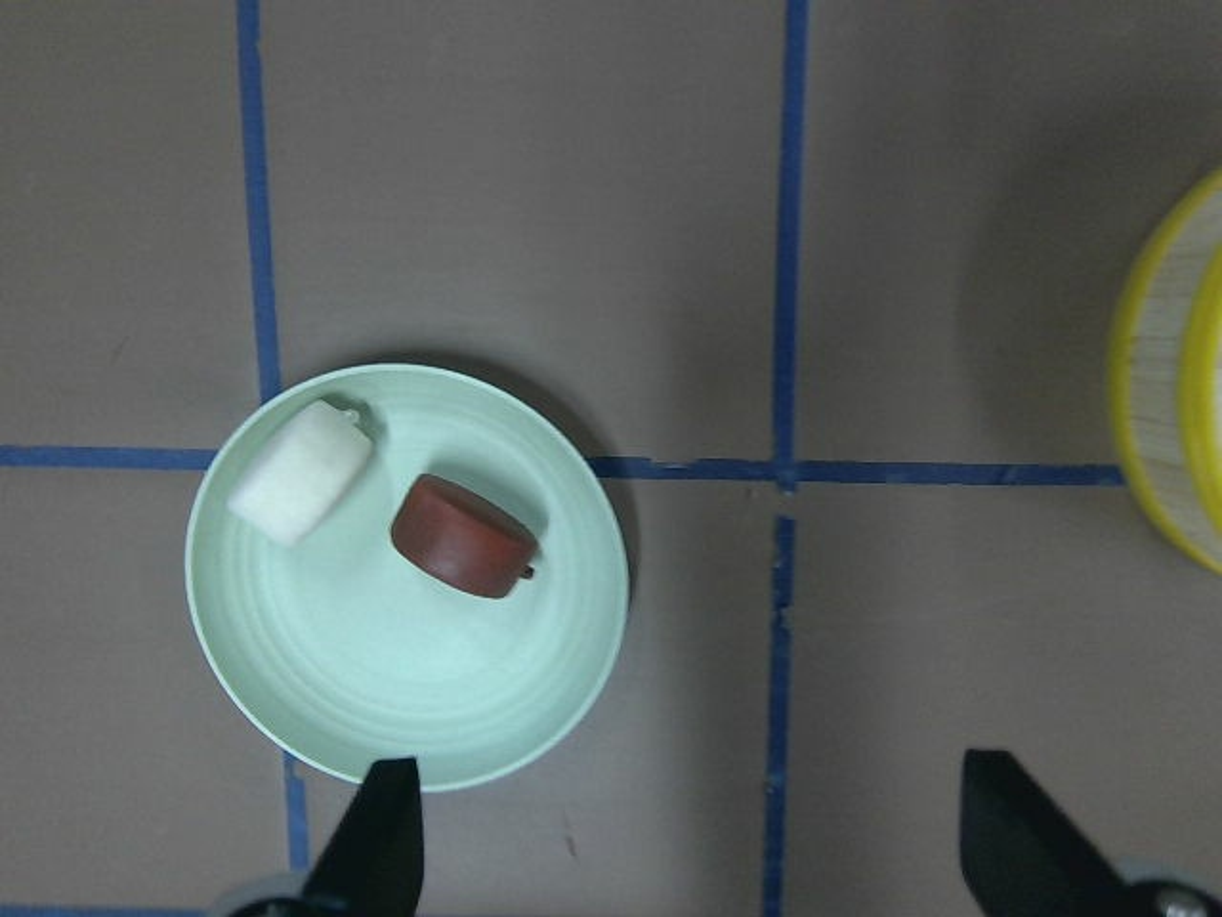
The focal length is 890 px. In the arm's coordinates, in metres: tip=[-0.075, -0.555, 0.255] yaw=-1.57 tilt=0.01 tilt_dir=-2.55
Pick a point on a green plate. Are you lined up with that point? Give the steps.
Green plate: at (354, 658)
Going straight down, the gripper lands at: (644, 516)
Error right in the picture ~ -0.143 m
Error up in the picture ~ -0.067 m
Picture right, in the arm's axes = (cos(yaw), sin(yaw)) = (cos(-1.57), sin(-1.57)) = (0.001, -1.000)
Picture up, in the arm's axes = (-sin(yaw), cos(yaw)) = (1.000, 0.001)
Move = error right * picture right + error up * picture up = -0.143 * (0.001, -1.000) + (-0.067) * (1.000, 0.001) = (-0.067, 0.143) m
New position = tip + move = (-0.075, -0.555) + (-0.067, 0.143) = (-0.142, -0.412) m
Length of the move = sqrt((-0.067)**2 + 0.143**2) = 0.158 m
Lined up (within 0.02 m)? 0.158 >= 0.02, so no
